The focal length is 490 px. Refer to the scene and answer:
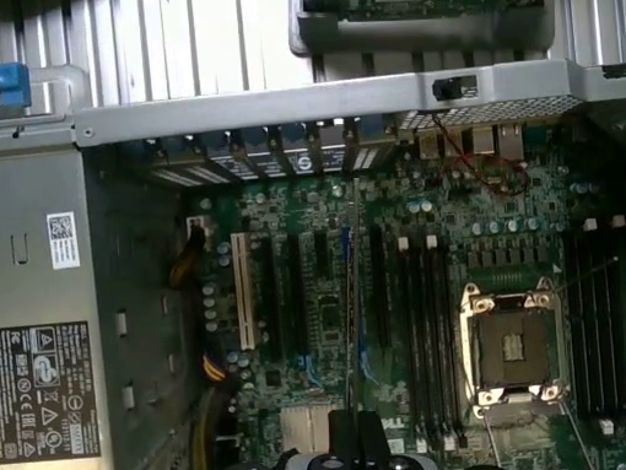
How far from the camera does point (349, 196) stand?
0.369 meters

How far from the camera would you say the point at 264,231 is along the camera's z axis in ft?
1.215

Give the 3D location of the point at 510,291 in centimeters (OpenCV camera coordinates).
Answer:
(14.9, 4.3, 36.2)

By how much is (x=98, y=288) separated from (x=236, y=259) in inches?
5.38

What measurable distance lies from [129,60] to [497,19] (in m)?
0.292

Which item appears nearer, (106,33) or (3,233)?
(3,233)

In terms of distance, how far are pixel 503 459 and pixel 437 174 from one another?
8.80 inches

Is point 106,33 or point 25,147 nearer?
point 25,147

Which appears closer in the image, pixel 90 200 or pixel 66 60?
pixel 90 200

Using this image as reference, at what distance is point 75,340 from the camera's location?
8.79 inches

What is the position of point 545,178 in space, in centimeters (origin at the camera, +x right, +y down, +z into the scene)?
(17.6, -4.3, 36.4)

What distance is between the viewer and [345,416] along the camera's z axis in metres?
0.140

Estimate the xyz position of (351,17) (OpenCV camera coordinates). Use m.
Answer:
(0.029, -0.161, 0.359)

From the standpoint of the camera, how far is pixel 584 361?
0.360 meters

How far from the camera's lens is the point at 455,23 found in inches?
14.94

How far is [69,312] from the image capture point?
0.223 m

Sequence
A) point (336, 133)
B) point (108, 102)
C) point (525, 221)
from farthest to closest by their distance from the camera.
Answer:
point (108, 102) → point (525, 221) → point (336, 133)

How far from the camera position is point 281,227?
370mm

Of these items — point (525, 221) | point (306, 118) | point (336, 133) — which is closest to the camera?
point (306, 118)

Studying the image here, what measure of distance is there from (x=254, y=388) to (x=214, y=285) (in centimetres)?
8.6

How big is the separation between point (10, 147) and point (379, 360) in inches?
10.85

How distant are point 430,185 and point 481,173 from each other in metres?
0.040

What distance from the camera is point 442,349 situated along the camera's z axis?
363mm
